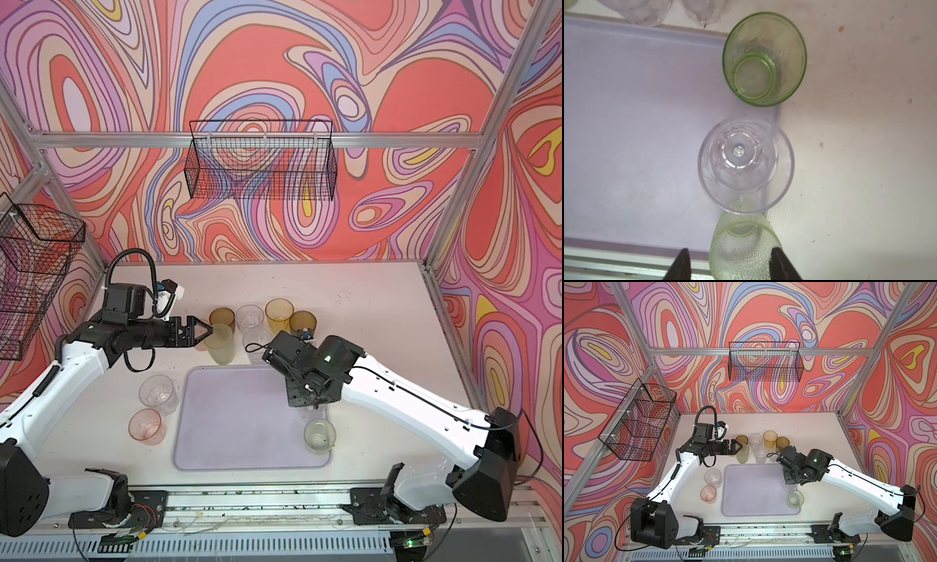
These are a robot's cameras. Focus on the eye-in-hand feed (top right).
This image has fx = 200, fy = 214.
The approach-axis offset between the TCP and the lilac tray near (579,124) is 17.9 centimetres.
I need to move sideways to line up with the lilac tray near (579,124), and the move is 18.6 centimetres to the left.
